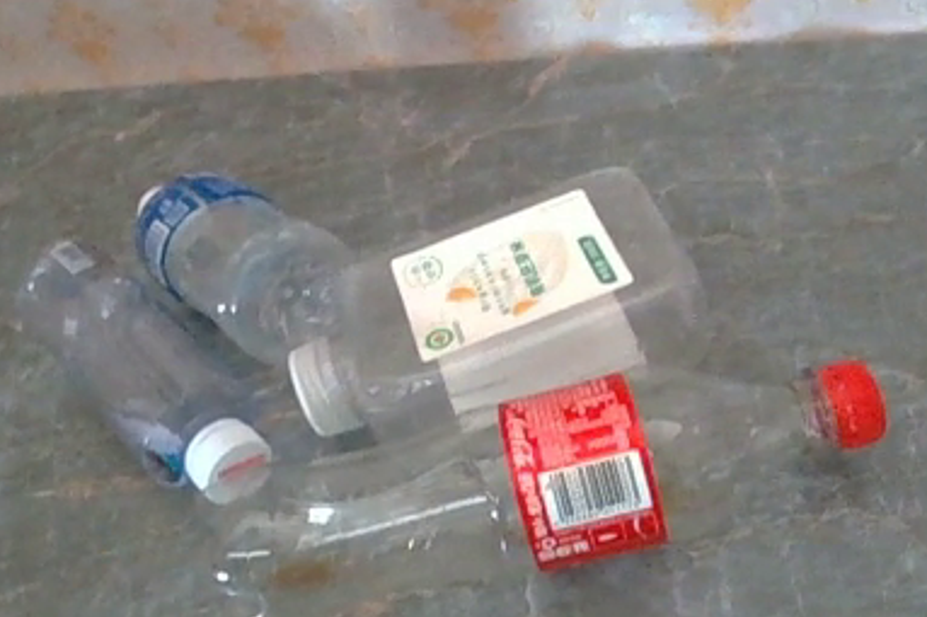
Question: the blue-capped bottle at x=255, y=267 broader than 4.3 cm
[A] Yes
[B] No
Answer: A

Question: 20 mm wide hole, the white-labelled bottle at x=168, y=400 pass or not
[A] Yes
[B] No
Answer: B

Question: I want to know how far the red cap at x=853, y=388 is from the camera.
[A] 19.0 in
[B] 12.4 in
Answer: B

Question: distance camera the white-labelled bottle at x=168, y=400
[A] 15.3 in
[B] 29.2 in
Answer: A

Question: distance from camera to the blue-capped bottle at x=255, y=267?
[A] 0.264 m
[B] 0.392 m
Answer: B

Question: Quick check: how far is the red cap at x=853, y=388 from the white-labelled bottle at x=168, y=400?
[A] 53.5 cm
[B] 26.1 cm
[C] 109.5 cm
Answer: B

